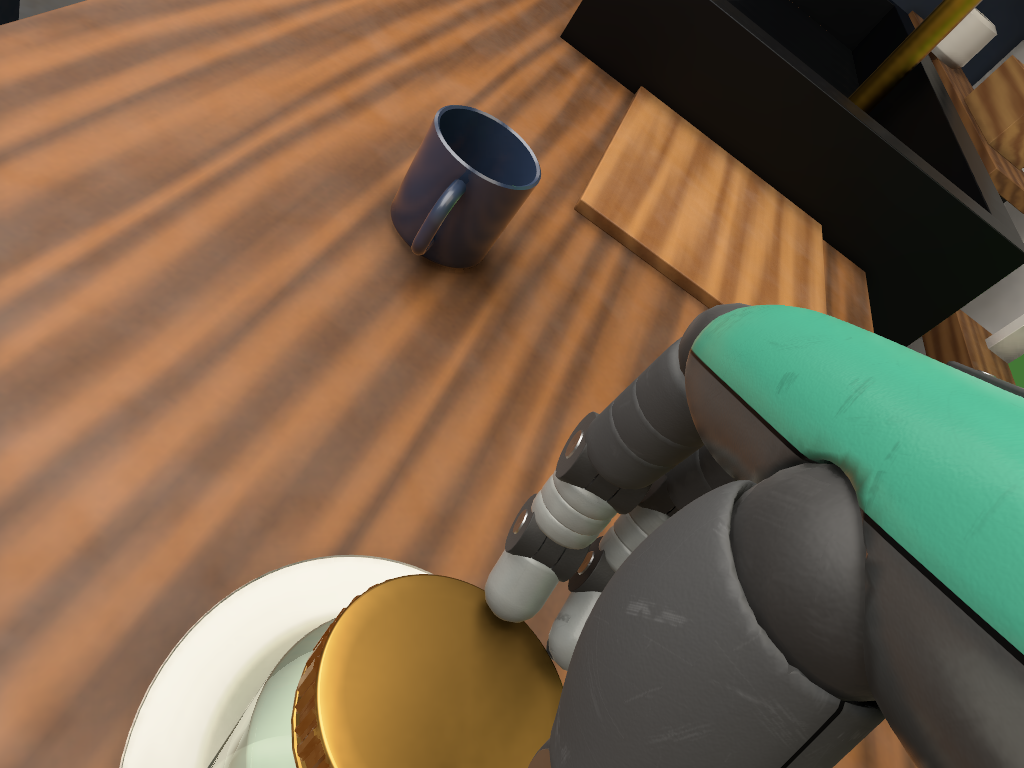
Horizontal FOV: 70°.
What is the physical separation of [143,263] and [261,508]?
0.561 feet

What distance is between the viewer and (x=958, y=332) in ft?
5.193

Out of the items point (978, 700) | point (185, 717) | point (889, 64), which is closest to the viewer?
point (978, 700)

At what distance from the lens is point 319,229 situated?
0.530 meters

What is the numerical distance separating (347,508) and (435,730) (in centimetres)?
23.2

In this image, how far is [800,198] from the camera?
1.042 metres

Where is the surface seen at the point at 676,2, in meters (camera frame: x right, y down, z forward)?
(0.211, -0.490, 0.938)

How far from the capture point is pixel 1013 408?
0.085 metres

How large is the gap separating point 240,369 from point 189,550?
116mm

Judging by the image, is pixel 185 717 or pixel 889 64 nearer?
pixel 185 717

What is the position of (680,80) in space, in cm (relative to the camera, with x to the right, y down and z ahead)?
(22.9, -41.3, 99.4)

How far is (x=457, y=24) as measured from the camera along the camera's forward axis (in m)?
0.859

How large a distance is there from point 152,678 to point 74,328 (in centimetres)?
19.0

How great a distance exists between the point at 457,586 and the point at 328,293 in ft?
1.047

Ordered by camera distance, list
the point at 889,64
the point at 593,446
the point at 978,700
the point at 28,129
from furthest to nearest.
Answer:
the point at 889,64, the point at 28,129, the point at 593,446, the point at 978,700

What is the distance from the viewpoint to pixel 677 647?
9.4 cm

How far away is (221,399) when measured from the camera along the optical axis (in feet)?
1.338

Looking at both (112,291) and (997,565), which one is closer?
(997,565)

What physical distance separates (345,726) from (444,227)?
1.372ft

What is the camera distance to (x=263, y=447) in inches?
15.90

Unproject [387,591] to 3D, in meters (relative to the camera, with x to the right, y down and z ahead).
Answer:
(-0.036, 0.060, 0.211)

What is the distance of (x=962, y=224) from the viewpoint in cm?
100.0

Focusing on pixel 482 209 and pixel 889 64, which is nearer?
pixel 482 209
